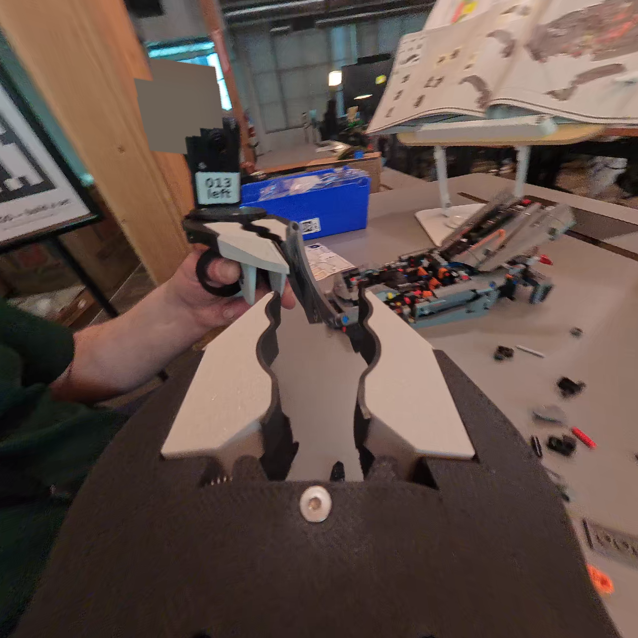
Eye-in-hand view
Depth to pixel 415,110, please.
Looks like 48.5 cm.
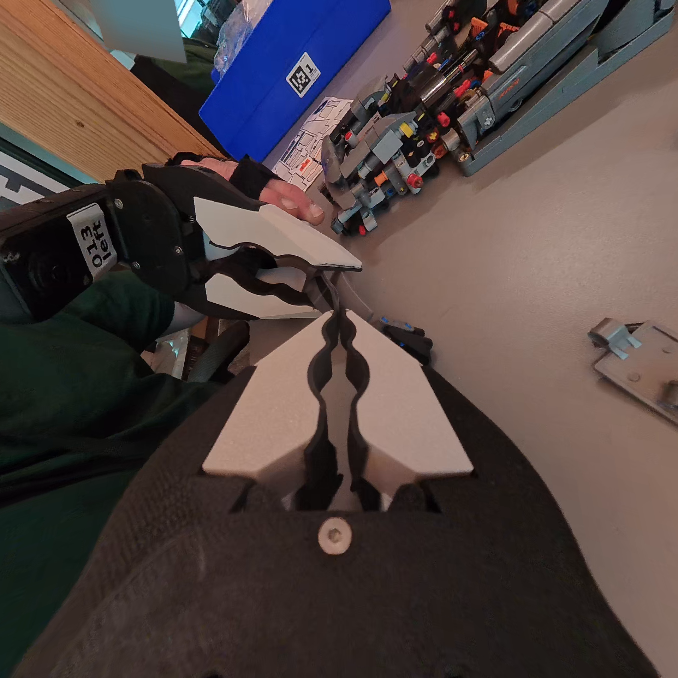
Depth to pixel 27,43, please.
Looks like 44.2 cm.
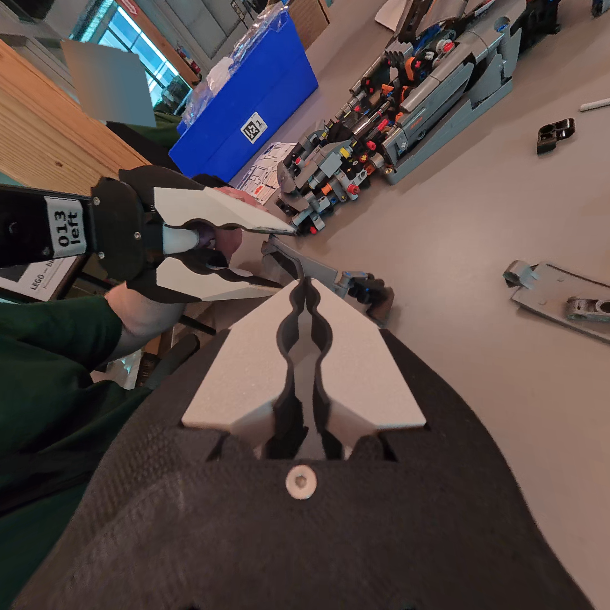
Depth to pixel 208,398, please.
Looks like 6.9 cm.
